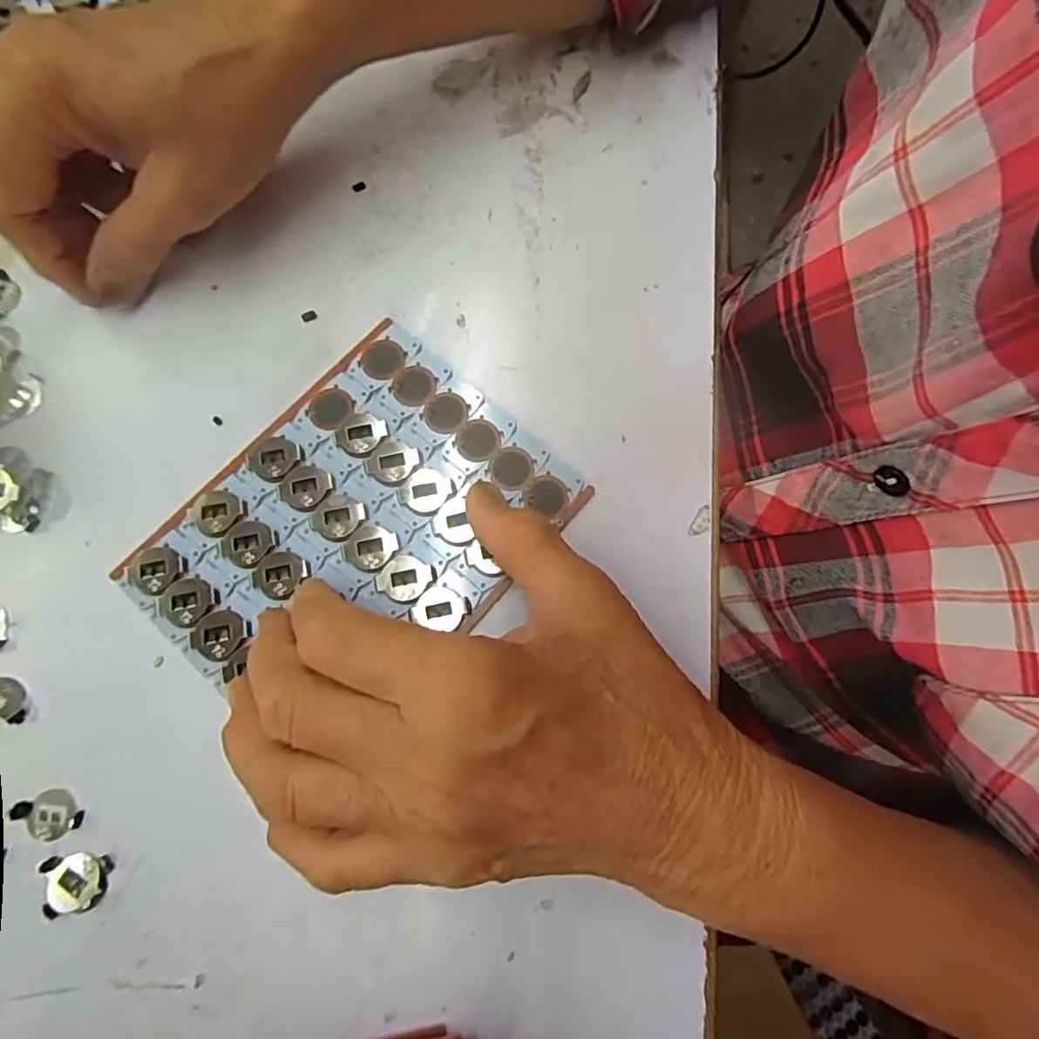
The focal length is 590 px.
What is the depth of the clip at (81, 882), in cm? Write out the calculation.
Edges: (37, 868), (114, 868)
Physical size ~ 2.6 cm
Size in pixels = 114 - 37 = 77 px
Depth = focal length * physical size / size in pixels = 590 * 2.6 / 77 = 19.9 cm
